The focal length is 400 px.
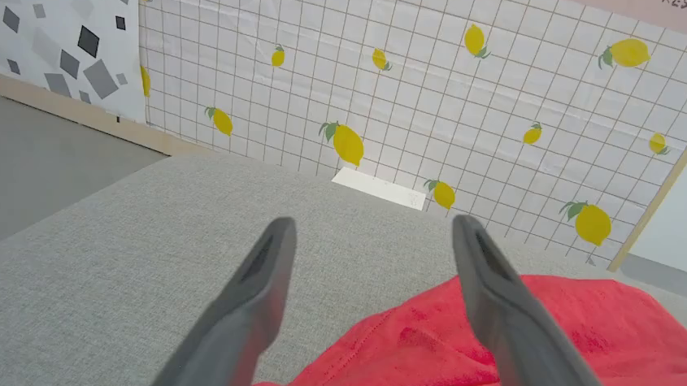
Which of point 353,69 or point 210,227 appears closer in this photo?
point 210,227

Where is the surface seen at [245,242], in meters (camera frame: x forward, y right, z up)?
(0.329, -0.081, -0.040)

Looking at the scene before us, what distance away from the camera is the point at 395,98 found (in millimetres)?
883

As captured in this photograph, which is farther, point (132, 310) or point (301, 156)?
point (301, 156)

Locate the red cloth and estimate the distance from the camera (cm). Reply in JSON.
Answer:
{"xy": [408, 377], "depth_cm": 21.0}

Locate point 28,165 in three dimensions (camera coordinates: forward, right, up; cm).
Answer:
(99.6, -78.9, 7.0)

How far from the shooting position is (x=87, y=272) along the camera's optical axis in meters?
0.276

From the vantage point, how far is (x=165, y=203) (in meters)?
0.366

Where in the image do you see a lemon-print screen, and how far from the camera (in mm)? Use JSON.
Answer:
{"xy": [408, 68], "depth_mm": 847}

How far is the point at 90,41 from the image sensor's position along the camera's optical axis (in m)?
1.045

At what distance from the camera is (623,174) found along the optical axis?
0.803m

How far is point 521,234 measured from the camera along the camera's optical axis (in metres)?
0.918

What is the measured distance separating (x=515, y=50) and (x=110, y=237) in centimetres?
76.5

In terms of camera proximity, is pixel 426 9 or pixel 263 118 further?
pixel 263 118

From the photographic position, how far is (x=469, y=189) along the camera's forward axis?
0.921 meters

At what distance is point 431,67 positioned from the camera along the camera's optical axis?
83.3 centimetres

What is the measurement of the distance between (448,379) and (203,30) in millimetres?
961

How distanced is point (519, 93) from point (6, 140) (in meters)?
1.299

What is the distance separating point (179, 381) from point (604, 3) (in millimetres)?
893
